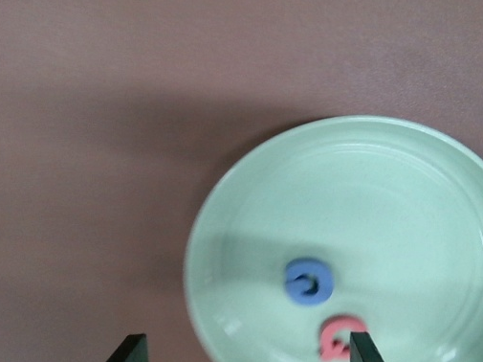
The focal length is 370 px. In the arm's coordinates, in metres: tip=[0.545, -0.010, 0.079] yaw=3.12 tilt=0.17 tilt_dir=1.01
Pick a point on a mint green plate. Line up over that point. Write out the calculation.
Mint green plate: at (463, 185)
Where the gripper would land: (265, 268)
Error right in the picture ≈ 0.115 m
Error up in the picture ≈ 0.055 m
Picture right, in the arm's axes = (cos(yaw), sin(yaw)) = (cos(3.12), sin(3.12)) = (-1.000, 0.022)
Picture up, in the arm's axes = (-sin(yaw), cos(yaw)) = (-0.022, -1.000)
Move = error right × picture right + error up × picture up = 0.115 × (-1.000, 0.022) + 0.055 × (-0.022, -1.000) = (-0.116, -0.052) m
Target = tip + move = (0.545, -0.010) + (-0.116, -0.052) = (0.429, -0.062) m
Distance to move = √((-0.116)² + (-0.052)²) = 0.127 m
Lined up already (within 0.02 m)? 0.127 ≥ 0.02, so no
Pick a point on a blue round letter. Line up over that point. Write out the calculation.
Blue round letter: at (307, 281)
Where the gripper would land: (265, 268)
Error right in the picture ≈ 0.027 m
Error up in the picture ≈ -0.006 m
Picture right, in the arm's axes = (cos(yaw), sin(yaw)) = (cos(3.12), sin(3.12)) = (-1.000, 0.022)
Picture up, in the arm's axes = (-sin(yaw), cos(yaw)) = (-0.022, -1.000)
Move = error right × picture right + error up × picture up = 0.027 × (-1.000, 0.022) + (-0.006) × (-0.022, -1.000) = (-0.027, 0.007) m
Target = tip + move = (0.545, -0.010) + (-0.027, 0.007) = (0.518, -0.003) m
Distance to move = √((-0.027)² + 0.007²) = 0.028 m
Lined up already (within 0.02 m)? 0.028 ≥ 0.02, so no
